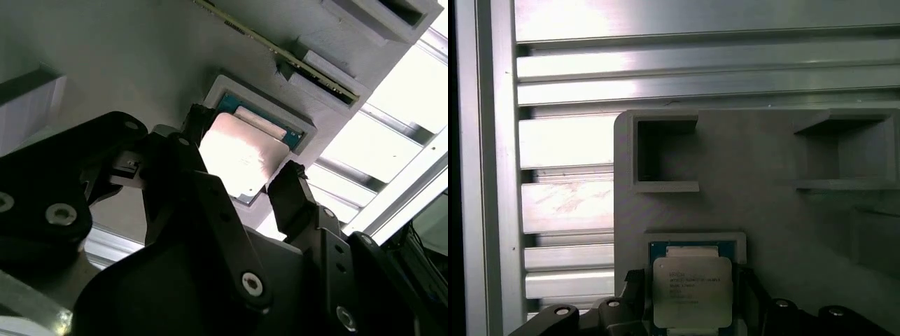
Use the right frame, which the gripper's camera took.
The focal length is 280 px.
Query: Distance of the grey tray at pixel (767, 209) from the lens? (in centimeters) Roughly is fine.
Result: about 17 centimeters
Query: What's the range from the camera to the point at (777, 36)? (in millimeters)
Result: about 176 millimeters
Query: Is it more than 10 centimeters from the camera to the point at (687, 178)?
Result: yes
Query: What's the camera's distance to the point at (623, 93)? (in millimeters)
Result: about 174 millimeters
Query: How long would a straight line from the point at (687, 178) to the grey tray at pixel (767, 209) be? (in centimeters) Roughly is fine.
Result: about 5 centimeters
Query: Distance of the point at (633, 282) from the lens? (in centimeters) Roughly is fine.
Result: about 13 centimeters
